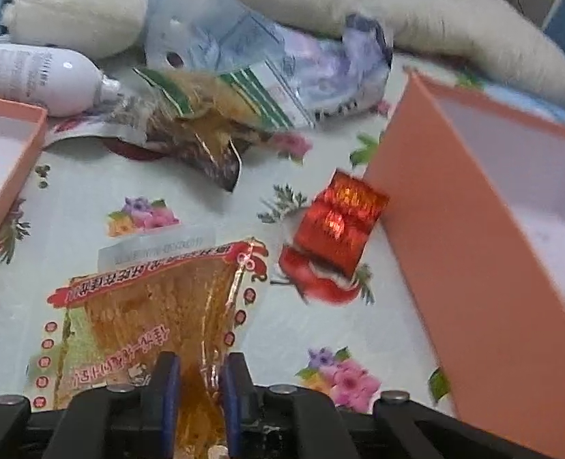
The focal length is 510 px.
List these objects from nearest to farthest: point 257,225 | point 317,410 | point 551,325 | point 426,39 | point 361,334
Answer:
1. point 317,410
2. point 551,325
3. point 361,334
4. point 257,225
5. point 426,39

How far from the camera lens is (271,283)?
359mm

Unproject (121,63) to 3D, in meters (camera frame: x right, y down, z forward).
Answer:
(-0.150, -0.161, 0.453)

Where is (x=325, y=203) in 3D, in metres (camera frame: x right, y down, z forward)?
(0.036, -0.022, 0.430)

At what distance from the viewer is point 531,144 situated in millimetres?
506

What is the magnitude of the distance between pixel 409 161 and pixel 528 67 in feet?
1.968

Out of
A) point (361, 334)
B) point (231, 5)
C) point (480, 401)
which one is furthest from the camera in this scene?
point (231, 5)

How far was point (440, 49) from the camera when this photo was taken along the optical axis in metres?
0.786

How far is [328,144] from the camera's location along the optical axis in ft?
1.683

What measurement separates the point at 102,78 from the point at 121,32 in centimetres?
6.1

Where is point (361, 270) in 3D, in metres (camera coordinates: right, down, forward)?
(0.064, 0.032, 0.403)

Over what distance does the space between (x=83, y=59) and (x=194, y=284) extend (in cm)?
30.0

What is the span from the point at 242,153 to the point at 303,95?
123 millimetres

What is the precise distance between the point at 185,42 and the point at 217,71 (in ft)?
0.147

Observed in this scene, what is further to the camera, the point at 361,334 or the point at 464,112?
the point at 464,112

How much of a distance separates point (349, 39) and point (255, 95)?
0.523 ft

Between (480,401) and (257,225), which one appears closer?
(480,401)

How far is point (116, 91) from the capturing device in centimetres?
40.3

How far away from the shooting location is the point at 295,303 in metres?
0.353

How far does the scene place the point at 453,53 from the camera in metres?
0.799

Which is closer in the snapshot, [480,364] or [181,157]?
[480,364]

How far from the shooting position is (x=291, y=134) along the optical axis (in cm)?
49.9

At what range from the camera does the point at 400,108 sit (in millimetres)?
436
